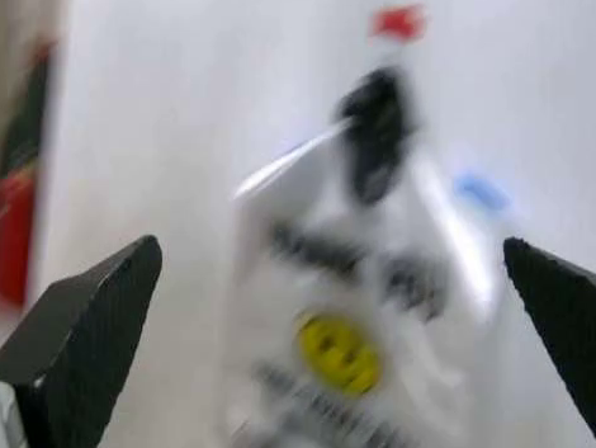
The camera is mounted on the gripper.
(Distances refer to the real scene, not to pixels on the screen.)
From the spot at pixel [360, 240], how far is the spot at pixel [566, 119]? around 9.0 inches
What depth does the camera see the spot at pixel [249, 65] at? around 25.0 inches
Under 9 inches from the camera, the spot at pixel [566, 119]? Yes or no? no
